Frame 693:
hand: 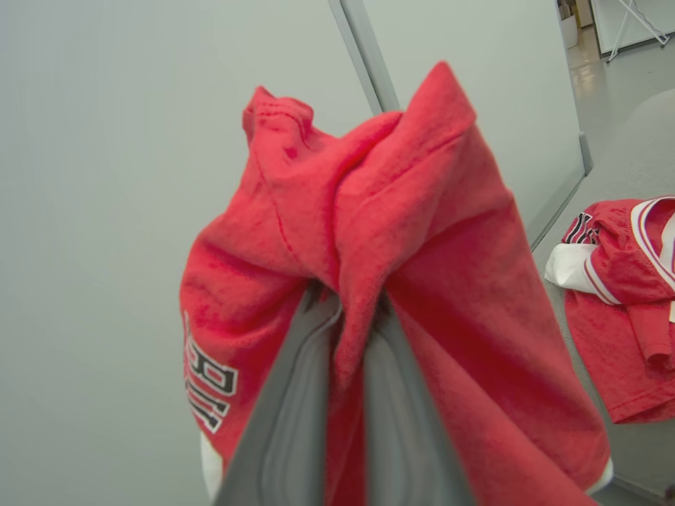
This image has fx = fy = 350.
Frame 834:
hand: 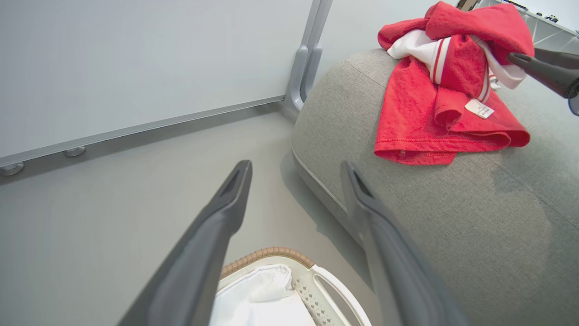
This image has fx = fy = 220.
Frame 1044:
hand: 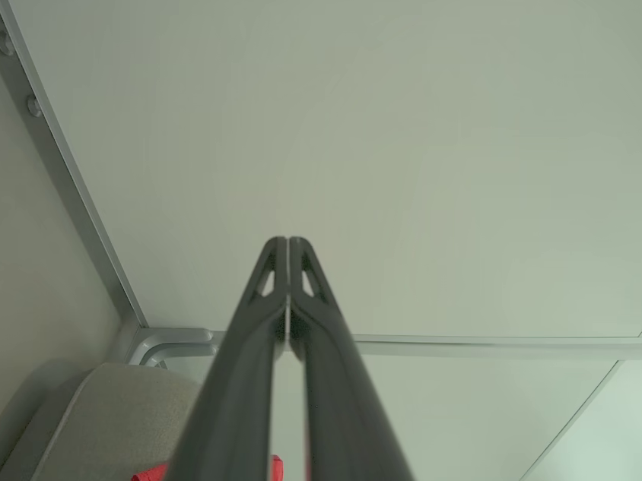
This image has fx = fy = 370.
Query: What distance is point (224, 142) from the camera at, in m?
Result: 0.589 m.
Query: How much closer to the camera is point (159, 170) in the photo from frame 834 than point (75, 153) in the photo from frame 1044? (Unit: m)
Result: 0.098 m.
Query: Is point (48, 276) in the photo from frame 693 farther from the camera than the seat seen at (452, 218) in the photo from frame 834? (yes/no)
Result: Yes.
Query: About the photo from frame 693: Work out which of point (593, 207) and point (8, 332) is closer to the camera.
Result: Point (8, 332).
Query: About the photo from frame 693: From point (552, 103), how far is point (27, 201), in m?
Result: 1.425 m.
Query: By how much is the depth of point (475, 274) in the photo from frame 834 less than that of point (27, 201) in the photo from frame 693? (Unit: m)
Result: 0.079 m.
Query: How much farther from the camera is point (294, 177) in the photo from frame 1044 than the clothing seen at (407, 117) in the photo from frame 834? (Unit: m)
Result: 0.334 m.
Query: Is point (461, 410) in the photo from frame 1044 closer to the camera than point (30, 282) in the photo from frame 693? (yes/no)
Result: No.
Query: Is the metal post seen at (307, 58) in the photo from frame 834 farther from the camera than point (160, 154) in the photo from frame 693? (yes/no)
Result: Yes.
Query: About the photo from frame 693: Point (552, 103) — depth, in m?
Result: 1.151 m.
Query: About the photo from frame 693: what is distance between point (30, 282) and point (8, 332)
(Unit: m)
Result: 0.058 m.
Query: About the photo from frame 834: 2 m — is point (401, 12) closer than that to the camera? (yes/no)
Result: Yes.
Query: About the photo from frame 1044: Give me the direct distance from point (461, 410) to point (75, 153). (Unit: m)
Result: 1.153 m.
